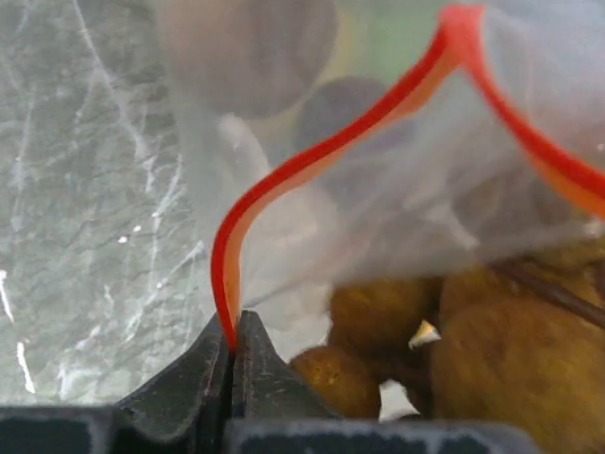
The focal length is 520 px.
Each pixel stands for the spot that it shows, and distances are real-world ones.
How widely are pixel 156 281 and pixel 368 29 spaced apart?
0.195 meters

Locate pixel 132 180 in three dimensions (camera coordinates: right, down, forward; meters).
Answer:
(-0.099, -0.027, 0.295)

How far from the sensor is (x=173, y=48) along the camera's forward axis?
301mm

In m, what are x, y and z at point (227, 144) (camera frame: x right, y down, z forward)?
(-0.046, -0.050, 0.316)

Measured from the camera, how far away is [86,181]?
11.13 inches

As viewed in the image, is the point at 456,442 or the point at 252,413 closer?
the point at 456,442

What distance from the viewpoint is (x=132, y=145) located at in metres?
0.293

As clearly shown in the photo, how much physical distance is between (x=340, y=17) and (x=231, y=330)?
24.1 cm

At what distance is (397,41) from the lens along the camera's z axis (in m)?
0.316

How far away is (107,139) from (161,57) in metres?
0.057

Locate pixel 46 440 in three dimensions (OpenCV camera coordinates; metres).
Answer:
(-0.017, 0.014, 0.032)

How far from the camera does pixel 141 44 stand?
0.292 metres

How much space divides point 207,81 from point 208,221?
3.29 inches

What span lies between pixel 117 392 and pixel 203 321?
0.067 meters

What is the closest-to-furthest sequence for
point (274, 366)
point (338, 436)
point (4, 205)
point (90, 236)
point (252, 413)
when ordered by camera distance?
point (338, 436)
point (252, 413)
point (274, 366)
point (4, 205)
point (90, 236)

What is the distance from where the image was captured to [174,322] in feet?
1.030

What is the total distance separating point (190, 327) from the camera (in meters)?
0.319

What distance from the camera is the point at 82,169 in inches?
11.06

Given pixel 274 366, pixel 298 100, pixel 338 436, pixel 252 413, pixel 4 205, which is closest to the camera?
pixel 338 436

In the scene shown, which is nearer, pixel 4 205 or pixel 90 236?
pixel 4 205

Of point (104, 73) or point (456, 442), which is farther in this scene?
point (104, 73)

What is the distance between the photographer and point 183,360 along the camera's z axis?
100mm

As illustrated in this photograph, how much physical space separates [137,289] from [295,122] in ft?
0.450
